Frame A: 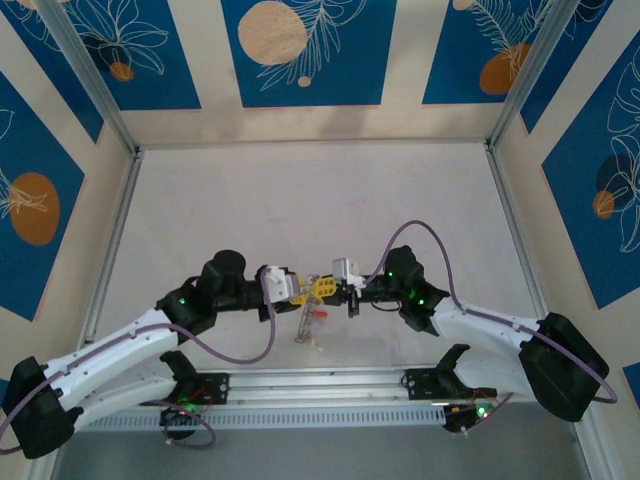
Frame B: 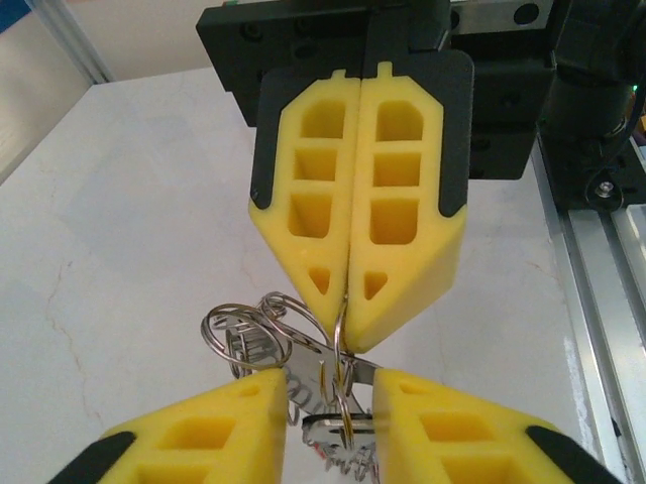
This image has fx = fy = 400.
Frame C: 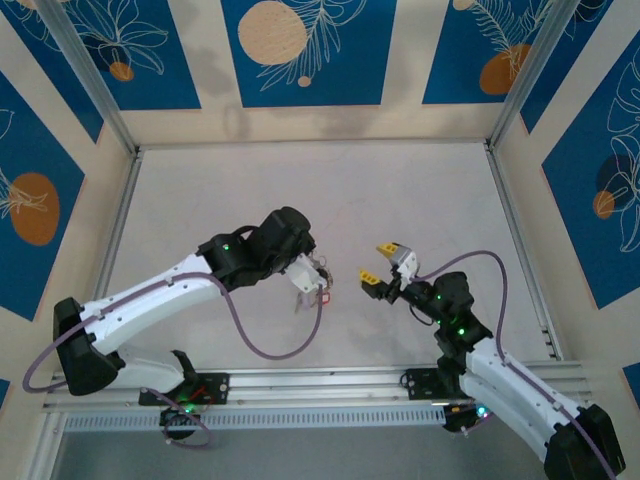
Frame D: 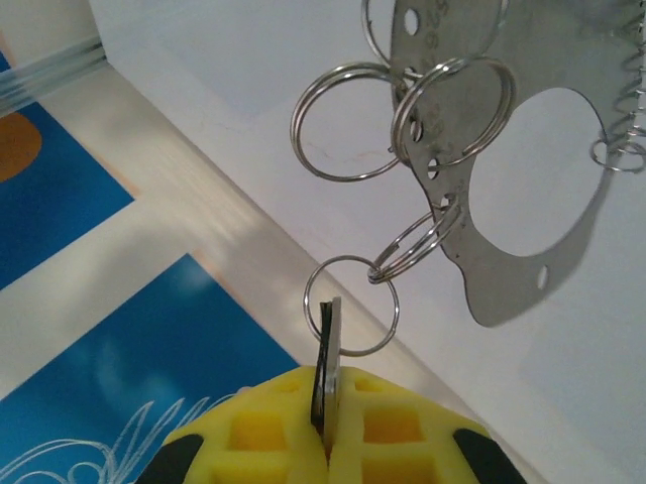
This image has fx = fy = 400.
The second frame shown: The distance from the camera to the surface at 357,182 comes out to 3.6 inches.
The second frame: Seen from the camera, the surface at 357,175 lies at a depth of 3.6 inches.
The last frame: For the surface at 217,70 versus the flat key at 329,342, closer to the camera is the flat key at 329,342.
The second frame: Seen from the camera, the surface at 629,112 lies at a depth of 13.4 inches.
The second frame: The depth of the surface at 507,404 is 9.9 inches.
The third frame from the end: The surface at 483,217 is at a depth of 13.6 inches.
